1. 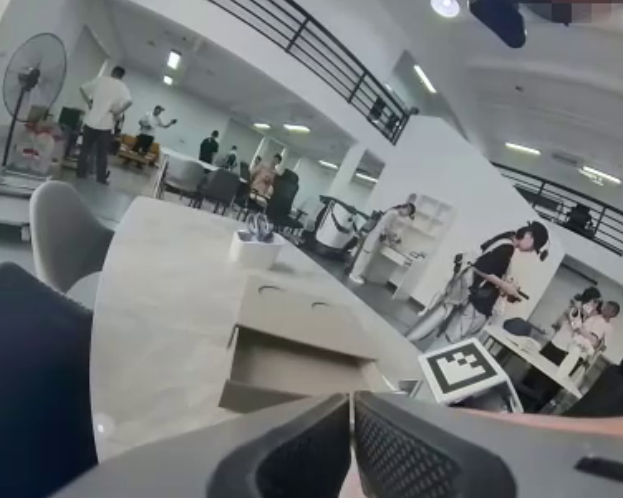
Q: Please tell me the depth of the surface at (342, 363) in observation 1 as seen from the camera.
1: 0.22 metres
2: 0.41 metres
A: 2
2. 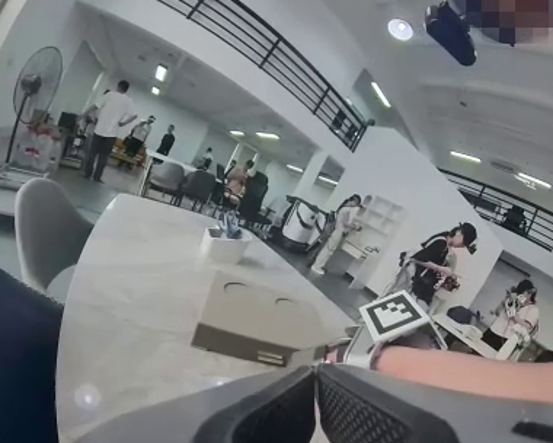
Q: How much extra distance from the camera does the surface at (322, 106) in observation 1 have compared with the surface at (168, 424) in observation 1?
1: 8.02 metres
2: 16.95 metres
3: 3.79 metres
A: 3
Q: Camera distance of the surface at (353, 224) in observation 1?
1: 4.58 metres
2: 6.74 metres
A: 1
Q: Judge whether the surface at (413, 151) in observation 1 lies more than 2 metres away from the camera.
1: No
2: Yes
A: 2
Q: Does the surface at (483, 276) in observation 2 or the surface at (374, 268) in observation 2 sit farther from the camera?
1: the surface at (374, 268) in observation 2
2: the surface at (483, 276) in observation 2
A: 1
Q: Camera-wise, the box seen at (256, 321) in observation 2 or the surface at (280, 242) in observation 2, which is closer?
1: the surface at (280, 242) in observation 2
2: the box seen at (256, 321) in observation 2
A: 2
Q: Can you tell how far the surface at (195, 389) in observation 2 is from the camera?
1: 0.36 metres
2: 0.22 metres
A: 2
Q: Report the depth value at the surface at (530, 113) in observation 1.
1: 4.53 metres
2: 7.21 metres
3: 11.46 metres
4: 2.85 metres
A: 1
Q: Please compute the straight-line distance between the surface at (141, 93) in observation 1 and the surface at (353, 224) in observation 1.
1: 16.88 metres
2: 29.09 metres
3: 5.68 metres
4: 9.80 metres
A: 3
